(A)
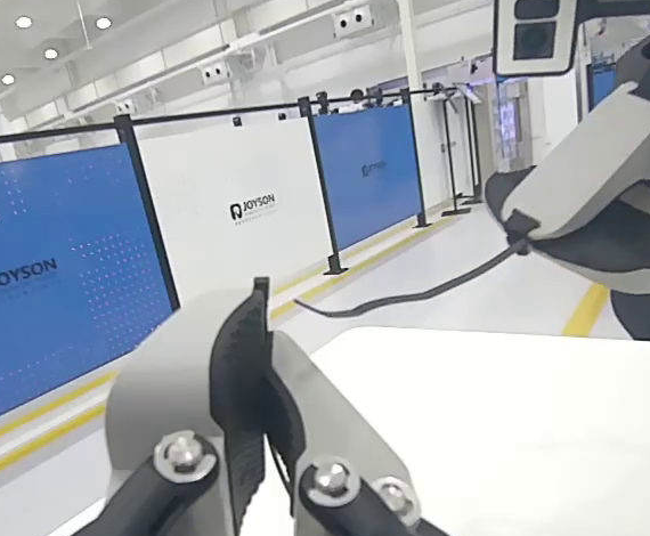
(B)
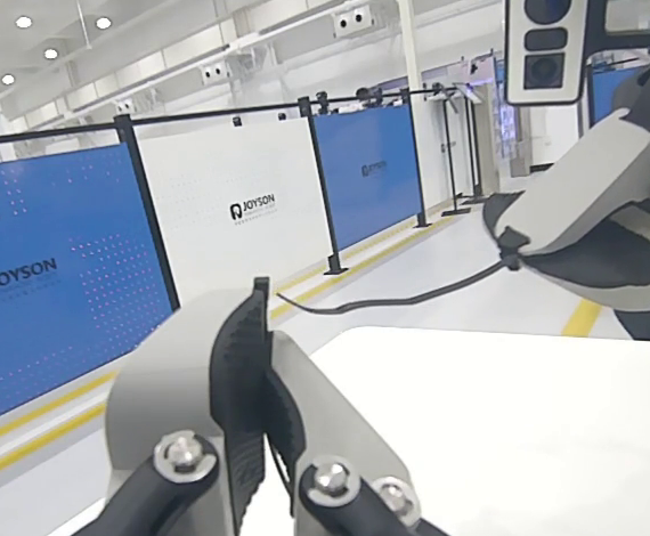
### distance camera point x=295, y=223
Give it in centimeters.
about 347 centimeters

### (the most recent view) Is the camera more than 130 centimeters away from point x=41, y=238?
yep

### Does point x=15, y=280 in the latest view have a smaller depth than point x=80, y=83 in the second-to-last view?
yep

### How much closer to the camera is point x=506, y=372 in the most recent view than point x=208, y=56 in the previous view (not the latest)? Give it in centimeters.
507 centimeters

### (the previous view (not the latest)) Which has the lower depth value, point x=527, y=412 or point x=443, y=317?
point x=527, y=412

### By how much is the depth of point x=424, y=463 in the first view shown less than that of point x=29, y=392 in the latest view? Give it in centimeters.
160 centimeters

